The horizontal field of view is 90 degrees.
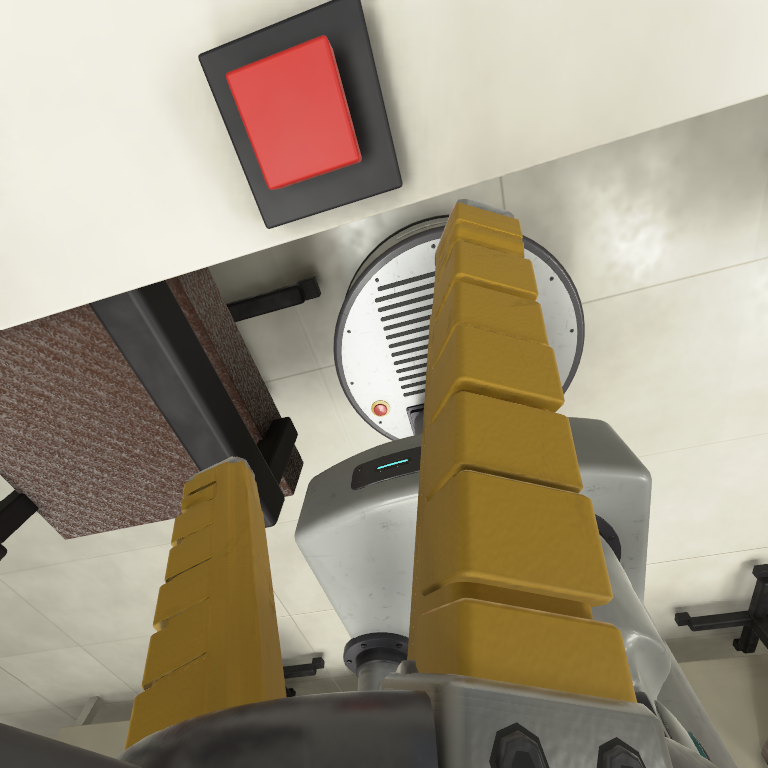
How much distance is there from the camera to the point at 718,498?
138.4 cm

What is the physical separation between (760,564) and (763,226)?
1408 mm

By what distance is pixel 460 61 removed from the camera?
212 mm

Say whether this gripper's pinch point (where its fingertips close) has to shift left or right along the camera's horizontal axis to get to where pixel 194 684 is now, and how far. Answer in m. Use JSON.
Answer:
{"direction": "left", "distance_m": 0.043}

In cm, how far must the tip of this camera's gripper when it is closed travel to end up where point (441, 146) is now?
18.9

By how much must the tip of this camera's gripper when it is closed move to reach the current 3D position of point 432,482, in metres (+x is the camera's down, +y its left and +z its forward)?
(-0.004, -0.001, -0.086)

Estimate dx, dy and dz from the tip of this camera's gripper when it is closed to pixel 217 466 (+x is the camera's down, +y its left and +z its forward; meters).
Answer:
(0.012, 0.067, 0.000)

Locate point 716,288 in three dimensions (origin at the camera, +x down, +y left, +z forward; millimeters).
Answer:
(-257, -894, 1023)

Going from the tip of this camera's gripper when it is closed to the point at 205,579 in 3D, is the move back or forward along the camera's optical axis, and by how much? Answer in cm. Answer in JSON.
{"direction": "back", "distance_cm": 4.5}

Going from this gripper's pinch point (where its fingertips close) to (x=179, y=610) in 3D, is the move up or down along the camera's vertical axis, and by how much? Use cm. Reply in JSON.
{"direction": "down", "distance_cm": 3.5}

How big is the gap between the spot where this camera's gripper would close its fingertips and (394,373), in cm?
75.6

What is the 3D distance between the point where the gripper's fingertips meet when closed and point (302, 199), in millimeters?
160

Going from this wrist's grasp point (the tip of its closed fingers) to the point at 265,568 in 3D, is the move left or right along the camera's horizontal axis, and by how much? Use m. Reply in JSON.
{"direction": "left", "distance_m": 0.039}

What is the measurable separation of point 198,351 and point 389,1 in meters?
0.370

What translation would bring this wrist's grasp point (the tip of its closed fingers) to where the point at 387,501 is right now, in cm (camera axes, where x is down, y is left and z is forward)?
(7.9, 0.3, 17.6)

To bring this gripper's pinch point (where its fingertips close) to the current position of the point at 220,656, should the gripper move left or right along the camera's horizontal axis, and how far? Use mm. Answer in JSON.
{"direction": "left", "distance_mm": 39}

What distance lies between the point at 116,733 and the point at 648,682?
2.913 meters

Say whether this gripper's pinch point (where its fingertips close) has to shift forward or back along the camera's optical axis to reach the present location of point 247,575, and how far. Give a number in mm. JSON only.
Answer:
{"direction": "back", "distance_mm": 45}

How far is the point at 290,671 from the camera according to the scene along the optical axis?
191.1 cm

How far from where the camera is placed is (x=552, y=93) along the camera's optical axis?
8.56 inches
